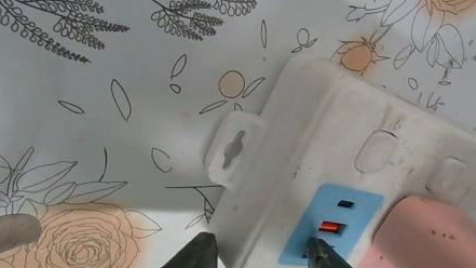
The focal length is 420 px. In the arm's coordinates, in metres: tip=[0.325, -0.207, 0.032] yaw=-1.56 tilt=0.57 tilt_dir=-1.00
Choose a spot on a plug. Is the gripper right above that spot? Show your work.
Plug: pixel (451, 253)
Where the gripper would land: (261, 243)
Offset right in the picture ≈ 0.049 m
Offset up in the picture ≈ 0.003 m
Picture right, in the arm's axes = (cos(yaw), sin(yaw)) = (cos(-1.56), sin(-1.56)) = (0.011, -1.000)
Picture up, in the arm's axes = (-sin(yaw), cos(yaw)) = (1.000, 0.011)
Move = offset right × picture right + offset up × picture up = 0.049 × (0.011, -1.000) + 0.003 × (1.000, 0.011) = (0.004, -0.049) m
Target = tip + move = (0.325, -0.207) + (0.004, -0.049) = (0.329, -0.256) m
Distance to move = √(0.004² + (-0.049)²) = 0.049 m
Lined up (within 0.02 m)? 0.049 ≥ 0.02, so no
